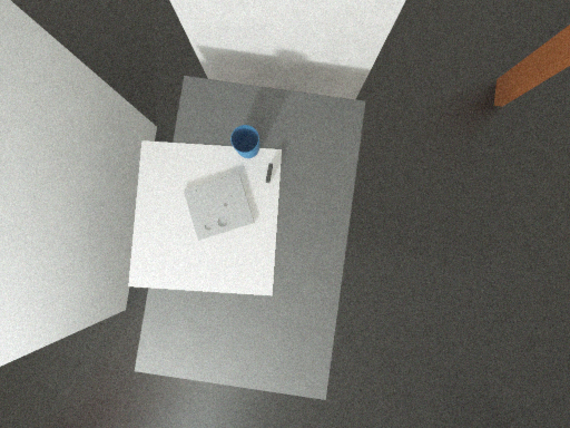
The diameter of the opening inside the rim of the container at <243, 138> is 0.074m.
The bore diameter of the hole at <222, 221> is 0.030m.
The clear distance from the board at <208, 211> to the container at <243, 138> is 0.049m.
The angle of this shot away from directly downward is 4 degrees.
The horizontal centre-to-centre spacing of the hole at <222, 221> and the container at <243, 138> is 0.236m.
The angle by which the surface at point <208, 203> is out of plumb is 90 degrees.
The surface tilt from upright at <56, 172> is 0 degrees.
